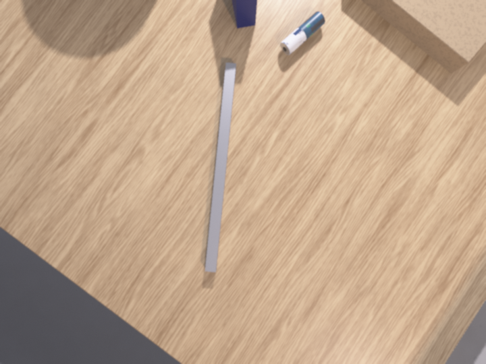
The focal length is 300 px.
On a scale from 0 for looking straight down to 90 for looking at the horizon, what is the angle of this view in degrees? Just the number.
4
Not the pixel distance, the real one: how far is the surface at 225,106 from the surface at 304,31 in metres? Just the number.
0.154
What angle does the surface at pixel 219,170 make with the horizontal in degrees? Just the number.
0
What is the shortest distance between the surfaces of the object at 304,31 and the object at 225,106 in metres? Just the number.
0.071
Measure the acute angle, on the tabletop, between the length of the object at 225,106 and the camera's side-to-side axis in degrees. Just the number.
85
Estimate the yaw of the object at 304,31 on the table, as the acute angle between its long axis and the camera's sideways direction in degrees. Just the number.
42
